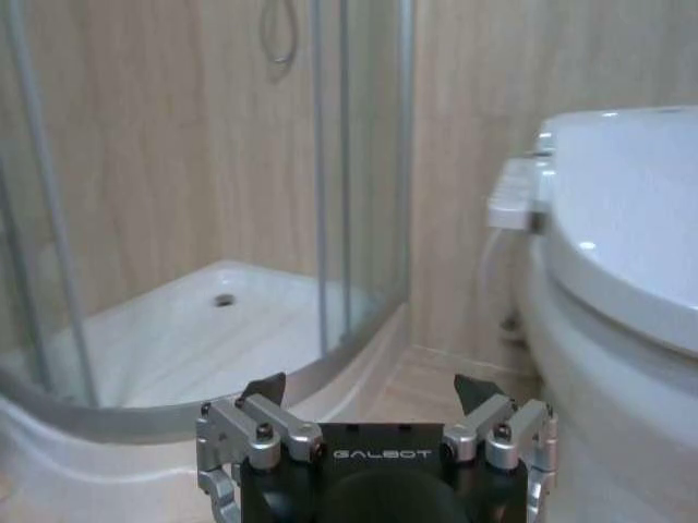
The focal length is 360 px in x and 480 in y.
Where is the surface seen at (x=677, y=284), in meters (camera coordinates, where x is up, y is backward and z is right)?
(-0.013, -0.355, 0.325)

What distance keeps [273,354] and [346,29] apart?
2.237 feet

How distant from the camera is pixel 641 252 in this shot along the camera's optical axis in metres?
0.40

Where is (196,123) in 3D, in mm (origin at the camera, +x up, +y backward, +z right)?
(439, -1429, -639)

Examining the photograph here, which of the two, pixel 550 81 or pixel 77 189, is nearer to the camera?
pixel 550 81

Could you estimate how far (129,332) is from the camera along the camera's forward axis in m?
1.13

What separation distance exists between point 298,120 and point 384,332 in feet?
2.15

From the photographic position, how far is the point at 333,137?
788 mm

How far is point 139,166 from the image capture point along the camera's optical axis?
1.24 m

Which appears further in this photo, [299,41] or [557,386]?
[299,41]

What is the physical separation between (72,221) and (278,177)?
2.155 feet

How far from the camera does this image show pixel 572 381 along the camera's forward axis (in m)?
0.45

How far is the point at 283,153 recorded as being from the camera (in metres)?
1.34

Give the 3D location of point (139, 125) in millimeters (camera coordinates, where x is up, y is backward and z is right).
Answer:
(374, -1231, -755)

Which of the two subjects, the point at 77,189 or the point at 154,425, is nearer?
the point at 154,425

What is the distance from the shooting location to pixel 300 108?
4.164ft

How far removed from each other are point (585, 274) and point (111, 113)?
135.1cm

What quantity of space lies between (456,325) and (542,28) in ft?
2.23

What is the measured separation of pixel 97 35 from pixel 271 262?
789 millimetres

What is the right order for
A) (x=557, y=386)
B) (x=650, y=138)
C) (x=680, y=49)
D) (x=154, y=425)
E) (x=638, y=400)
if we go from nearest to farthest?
1. (x=638, y=400)
2. (x=557, y=386)
3. (x=650, y=138)
4. (x=154, y=425)
5. (x=680, y=49)

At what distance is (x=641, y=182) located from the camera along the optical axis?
0.50 metres

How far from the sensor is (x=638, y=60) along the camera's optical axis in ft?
2.75

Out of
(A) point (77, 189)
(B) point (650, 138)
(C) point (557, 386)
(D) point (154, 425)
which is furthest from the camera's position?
(A) point (77, 189)
